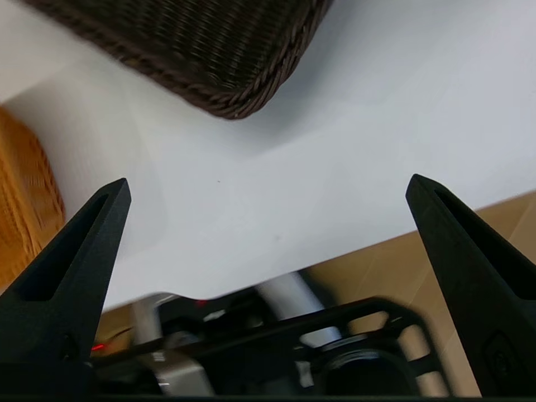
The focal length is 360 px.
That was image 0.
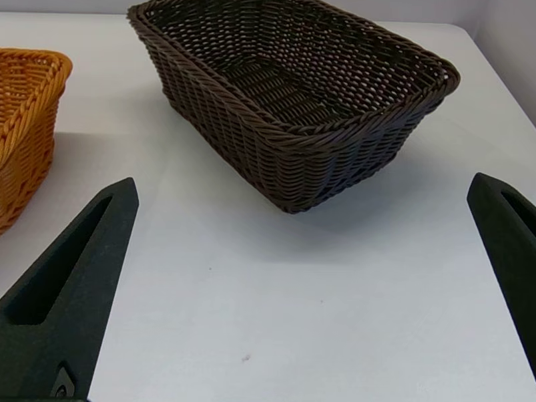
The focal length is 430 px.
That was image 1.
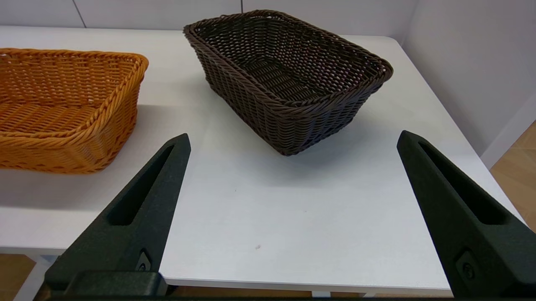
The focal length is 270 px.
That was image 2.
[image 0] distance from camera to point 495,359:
9 centimeters.
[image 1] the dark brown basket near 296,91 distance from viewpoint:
49 centimeters.
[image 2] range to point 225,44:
49 centimeters.
